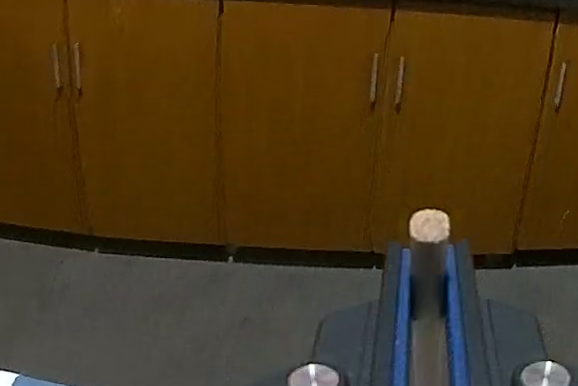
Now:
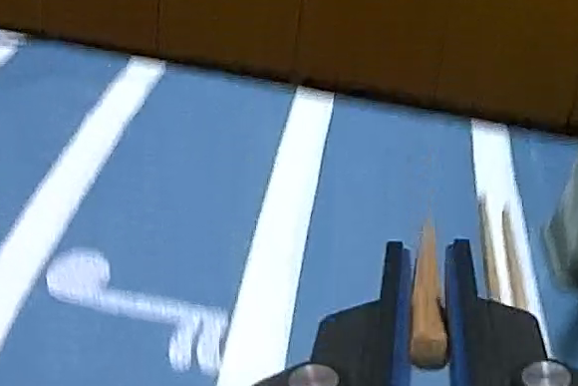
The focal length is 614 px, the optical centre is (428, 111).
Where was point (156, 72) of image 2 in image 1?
out of view
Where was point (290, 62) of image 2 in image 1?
[218, 237]
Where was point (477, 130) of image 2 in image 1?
out of view
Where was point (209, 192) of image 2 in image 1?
out of view
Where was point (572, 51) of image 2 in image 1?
[506, 182]
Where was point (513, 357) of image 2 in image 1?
on the gripper
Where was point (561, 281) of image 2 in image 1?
out of view
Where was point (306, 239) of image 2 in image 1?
out of view
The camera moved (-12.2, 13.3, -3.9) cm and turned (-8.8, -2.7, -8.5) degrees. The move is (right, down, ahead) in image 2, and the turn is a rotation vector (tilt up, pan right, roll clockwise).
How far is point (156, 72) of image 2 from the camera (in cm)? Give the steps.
Match in image 1: out of view, so can't triangulate
Estimated depth ≈ 42.4 cm
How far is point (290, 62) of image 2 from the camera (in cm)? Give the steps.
Match in image 1: (218, 237)
Lens distortion: too large to triangulate
Estimated depth ≈ 157.9 cm
